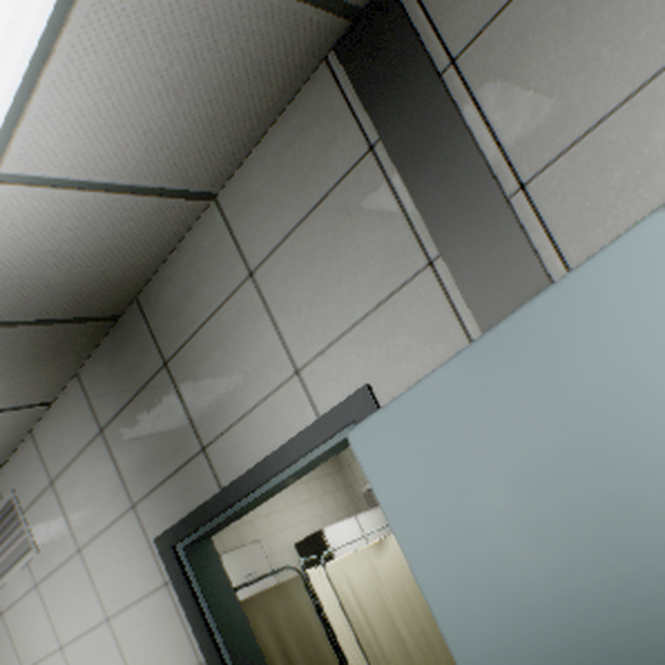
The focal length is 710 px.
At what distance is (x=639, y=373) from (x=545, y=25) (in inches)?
42.9

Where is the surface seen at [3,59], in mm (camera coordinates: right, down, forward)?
(-929, -749, 2231)

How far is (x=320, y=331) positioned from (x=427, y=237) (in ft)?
2.08

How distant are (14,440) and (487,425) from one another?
12.0 ft

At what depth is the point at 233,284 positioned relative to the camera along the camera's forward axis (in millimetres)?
3324

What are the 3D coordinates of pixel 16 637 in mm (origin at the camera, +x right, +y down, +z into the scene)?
(-2478, 2407, 5399)

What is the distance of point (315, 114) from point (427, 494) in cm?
151

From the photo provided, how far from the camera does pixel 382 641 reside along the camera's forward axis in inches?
222

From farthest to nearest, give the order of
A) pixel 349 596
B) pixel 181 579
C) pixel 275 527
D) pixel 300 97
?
pixel 275 527 → pixel 349 596 → pixel 181 579 → pixel 300 97

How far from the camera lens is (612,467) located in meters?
2.00

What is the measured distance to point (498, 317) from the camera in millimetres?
2402

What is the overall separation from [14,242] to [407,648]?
450 centimetres

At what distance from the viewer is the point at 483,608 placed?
93.8 inches

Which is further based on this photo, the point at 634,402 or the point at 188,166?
the point at 188,166

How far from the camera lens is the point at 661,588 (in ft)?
6.27

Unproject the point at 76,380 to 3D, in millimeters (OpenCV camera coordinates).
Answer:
(-1518, 318, 4342)

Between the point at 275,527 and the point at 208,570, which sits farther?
the point at 275,527

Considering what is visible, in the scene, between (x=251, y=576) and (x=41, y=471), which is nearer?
(x=41, y=471)

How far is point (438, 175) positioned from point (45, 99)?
127 cm

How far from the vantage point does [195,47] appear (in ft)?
8.26

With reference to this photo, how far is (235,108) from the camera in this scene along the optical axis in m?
2.86

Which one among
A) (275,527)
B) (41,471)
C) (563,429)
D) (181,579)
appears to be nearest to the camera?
(563,429)

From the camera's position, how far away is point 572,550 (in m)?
2.11
